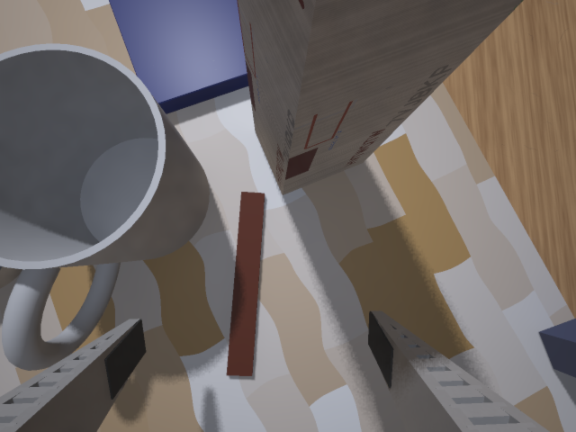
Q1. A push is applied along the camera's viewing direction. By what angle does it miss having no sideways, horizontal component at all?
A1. 9 degrees

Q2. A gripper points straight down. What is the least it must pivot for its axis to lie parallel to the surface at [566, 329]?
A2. 0 degrees

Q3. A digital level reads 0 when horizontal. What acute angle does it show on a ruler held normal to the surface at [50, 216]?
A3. 1 degree

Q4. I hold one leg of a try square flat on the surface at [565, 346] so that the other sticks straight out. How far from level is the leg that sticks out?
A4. 0 degrees

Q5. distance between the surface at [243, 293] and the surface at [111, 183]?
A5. 10.0 centimeters

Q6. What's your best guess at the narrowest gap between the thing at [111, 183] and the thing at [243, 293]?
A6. 1.9 centimeters

